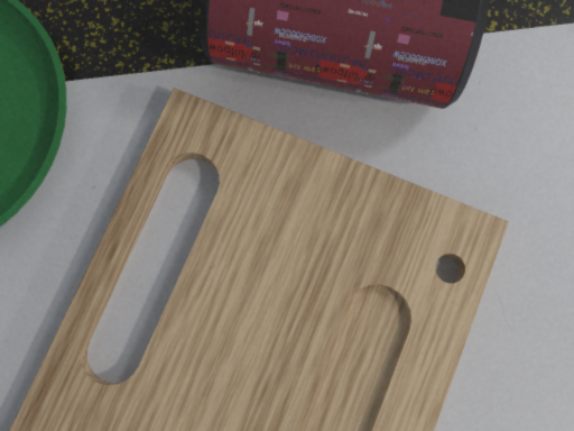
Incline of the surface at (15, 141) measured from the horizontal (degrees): 0
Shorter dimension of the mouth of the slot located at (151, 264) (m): 0.029
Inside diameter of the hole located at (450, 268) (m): 0.014
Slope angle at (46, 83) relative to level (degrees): 24
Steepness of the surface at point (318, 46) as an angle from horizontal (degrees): 55
